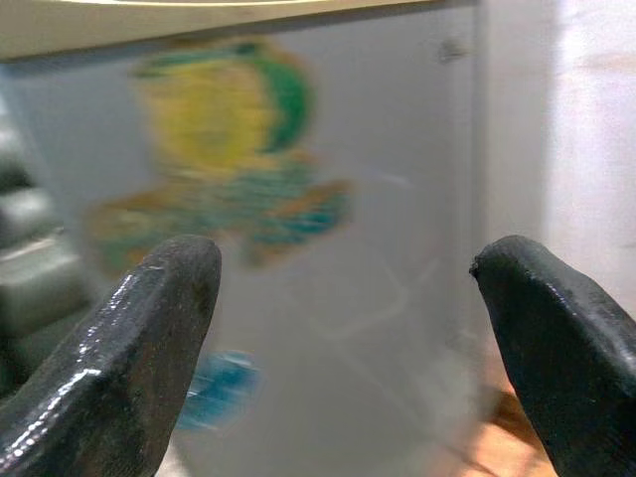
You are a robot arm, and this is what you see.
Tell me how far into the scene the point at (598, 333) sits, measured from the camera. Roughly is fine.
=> around 6 cm
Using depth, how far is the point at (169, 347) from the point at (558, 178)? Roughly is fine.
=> around 91 cm
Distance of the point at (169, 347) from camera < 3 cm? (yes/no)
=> no
